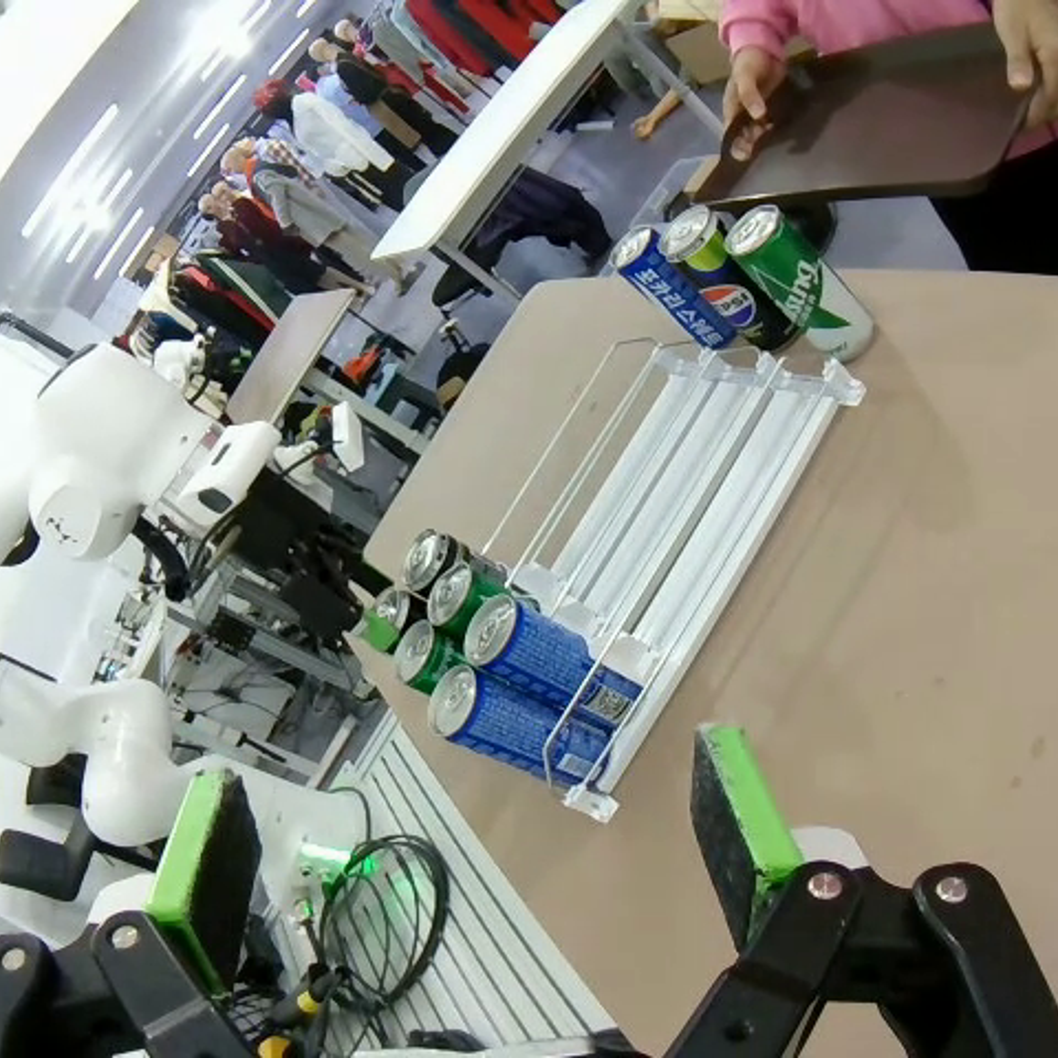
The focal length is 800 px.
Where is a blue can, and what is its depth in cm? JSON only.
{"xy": [675, 300], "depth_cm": 68.9}
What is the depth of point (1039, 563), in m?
0.397
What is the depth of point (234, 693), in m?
3.472
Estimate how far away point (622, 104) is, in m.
4.075
